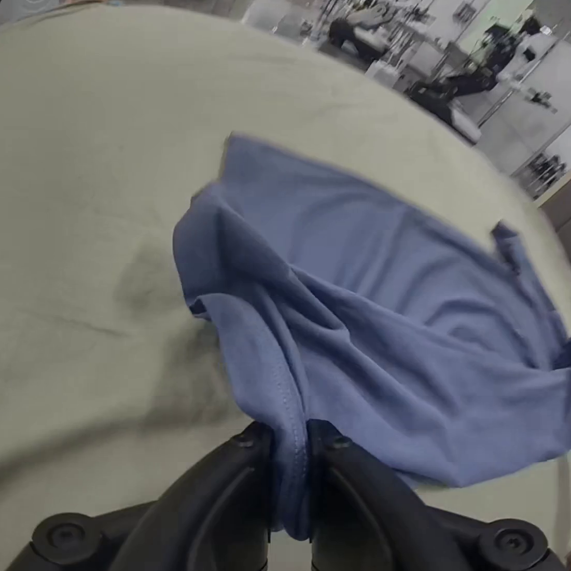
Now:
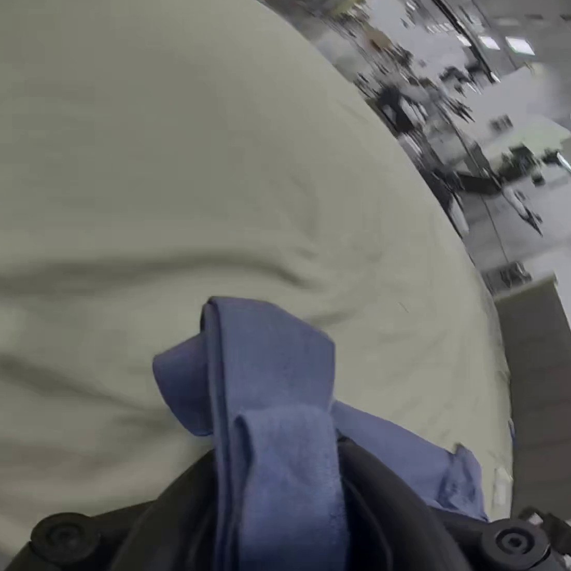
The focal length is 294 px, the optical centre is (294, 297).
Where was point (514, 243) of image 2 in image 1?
[532, 130]
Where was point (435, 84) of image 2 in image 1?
[381, 0]
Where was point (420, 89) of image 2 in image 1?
[368, 12]
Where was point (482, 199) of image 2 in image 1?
[482, 95]
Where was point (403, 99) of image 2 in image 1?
[357, 28]
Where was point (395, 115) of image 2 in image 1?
[356, 47]
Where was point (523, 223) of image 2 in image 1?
[532, 106]
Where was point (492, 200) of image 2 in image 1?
[492, 93]
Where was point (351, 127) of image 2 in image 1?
[267, 80]
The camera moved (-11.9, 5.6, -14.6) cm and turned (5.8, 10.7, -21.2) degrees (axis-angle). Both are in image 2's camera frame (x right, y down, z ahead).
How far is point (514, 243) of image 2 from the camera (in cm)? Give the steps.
Match in image 1: (532, 130)
Lens distortion: too large to triangulate
Estimated depth ≈ 256.9 cm
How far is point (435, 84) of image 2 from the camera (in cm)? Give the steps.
Match in image 1: (381, 0)
Lens distortion: too large to triangulate
Estimated depth ≈ 287.3 cm
